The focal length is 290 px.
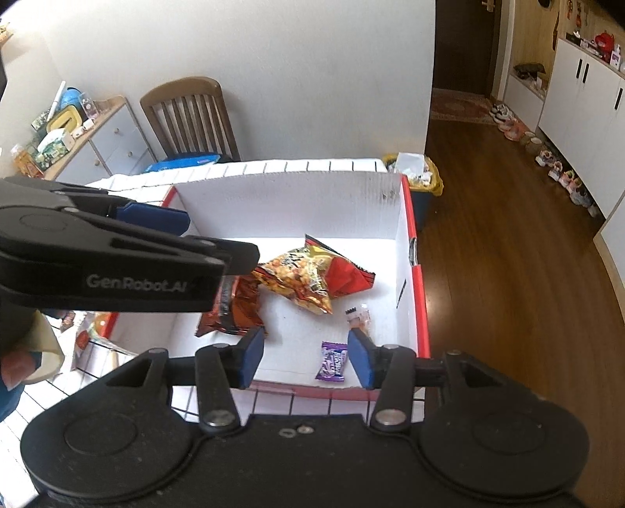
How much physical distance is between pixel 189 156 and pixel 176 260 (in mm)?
1260

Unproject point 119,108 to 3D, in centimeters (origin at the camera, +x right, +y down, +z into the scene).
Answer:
(-81.9, -69.1, 93.4)

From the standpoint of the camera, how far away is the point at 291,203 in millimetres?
339

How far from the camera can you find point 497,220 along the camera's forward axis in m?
1.305

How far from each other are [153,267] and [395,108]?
1187 mm

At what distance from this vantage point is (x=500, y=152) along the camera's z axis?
162.4cm

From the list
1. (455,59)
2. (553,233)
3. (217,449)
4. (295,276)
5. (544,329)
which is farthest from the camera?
(455,59)

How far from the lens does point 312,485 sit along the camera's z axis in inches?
1.53

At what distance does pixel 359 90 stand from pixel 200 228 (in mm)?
911

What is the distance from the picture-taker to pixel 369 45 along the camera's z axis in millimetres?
795

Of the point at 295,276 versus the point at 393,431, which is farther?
the point at 295,276

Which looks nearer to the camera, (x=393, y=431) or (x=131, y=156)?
(x=393, y=431)

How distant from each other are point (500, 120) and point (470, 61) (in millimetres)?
661

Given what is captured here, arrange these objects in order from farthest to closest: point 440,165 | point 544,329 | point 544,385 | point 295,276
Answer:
point 440,165 > point 544,329 > point 544,385 > point 295,276

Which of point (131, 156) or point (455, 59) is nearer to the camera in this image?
point (131, 156)

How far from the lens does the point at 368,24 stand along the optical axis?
0.725 metres

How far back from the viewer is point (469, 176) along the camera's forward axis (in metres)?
1.511

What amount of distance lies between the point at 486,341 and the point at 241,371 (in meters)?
1.185

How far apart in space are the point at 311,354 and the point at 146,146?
1.344 meters

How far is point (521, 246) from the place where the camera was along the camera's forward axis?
119.1cm

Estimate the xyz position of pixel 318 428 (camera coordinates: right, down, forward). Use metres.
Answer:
(0.003, 0.034, 0.055)

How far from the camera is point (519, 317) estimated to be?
3.278 feet

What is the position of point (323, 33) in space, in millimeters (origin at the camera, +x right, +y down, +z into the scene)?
(57, -813, 770)
